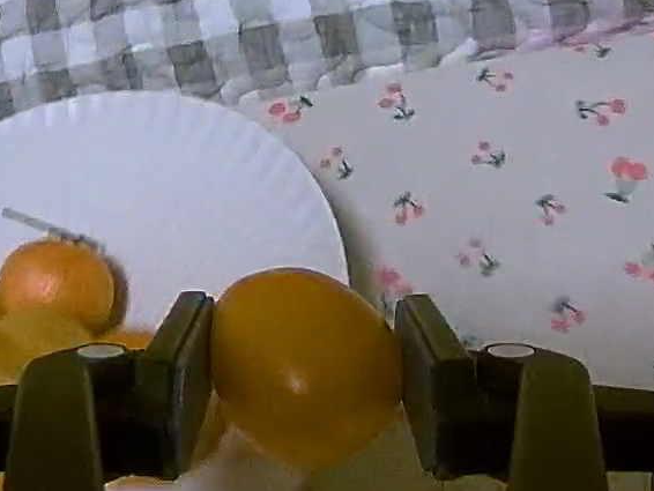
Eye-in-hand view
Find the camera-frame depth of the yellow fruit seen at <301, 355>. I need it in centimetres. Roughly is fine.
approx. 12 cm
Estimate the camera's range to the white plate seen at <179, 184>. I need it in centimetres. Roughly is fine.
approx. 28 cm
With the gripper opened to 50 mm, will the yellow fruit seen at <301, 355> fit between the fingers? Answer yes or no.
yes
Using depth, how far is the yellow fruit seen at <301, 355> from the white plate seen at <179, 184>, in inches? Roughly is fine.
approx. 6 in
